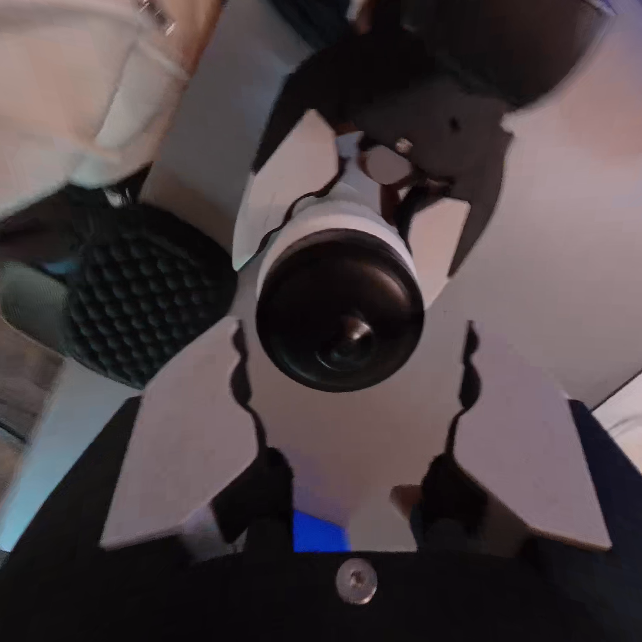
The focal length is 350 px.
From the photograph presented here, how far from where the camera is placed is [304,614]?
0.147 feet

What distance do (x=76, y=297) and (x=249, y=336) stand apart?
0.499 feet

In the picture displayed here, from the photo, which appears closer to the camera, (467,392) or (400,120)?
(467,392)

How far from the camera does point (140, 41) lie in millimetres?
250

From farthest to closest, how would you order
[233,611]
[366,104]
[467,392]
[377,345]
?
1. [366,104]
2. [377,345]
3. [467,392]
4. [233,611]

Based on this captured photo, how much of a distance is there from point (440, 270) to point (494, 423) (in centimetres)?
12.4

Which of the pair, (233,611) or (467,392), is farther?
(467,392)

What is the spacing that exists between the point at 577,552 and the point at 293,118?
177mm

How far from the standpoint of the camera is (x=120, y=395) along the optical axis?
0.41 m

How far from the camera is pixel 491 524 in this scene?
0.06 meters

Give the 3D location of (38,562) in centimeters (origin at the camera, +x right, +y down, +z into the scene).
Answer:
(-4.4, 3.8, 5.8)

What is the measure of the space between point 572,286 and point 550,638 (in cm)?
38.3

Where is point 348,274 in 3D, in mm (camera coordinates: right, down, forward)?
(10, -16, 122)

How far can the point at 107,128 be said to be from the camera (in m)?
0.28

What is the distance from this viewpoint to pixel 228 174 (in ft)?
1.01

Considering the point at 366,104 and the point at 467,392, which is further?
the point at 366,104

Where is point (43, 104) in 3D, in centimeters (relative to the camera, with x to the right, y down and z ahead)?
(-12.9, -10.1, 18.6)

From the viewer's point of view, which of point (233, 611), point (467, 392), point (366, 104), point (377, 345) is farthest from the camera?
point (366, 104)

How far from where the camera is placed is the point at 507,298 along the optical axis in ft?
1.13

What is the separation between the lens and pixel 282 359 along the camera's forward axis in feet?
0.45

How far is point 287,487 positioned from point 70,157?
0.39 metres

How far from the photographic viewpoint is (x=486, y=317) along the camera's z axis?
356 millimetres

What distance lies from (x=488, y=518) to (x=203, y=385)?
2.85 inches
